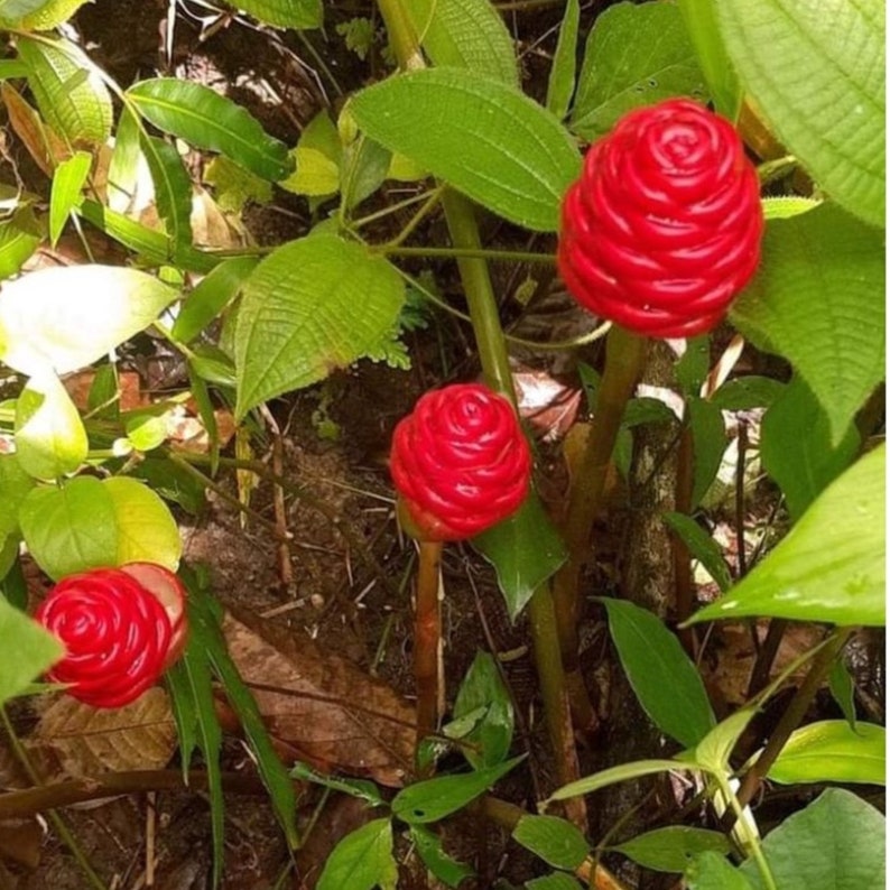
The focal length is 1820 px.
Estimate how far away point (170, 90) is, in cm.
79.4
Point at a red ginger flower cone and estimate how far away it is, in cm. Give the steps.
Pixel: (663, 221)
Opposite edges: (633, 331), (694, 104)
Span in pixels = sqrt((694 - 633)**2 + (331 - 104)**2) = 235 px
Physical span ~ 7.0 cm
Distance = focal length * physical span / span in pixels = 1820 * 7.0 / 235 = 54.2 cm
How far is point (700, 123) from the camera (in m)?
0.541
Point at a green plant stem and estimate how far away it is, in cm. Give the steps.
Pixel: (593, 480)
Opposite edges: (583, 722), (623, 328)
Span in pixels = sqrt((623 - 583)**2 + (722 - 328)**2) = 396 px
Physical span ~ 16.8 cm
Distance = focal length * physical span / span in pixels = 1820 * 16.8 / 396 = 77.2 cm
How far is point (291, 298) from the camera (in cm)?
65.0
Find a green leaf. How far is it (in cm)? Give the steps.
Pixel: (244, 707)
Opposite edges: (186, 571), (318, 884)
Span in pixels = sqrt((318 - 186)**2 + (884 - 571)**2) = 340 px
Physical span ~ 14.8 cm
Distance = focal length * physical span / span in pixels = 1820 * 14.8 / 340 = 79.2 cm
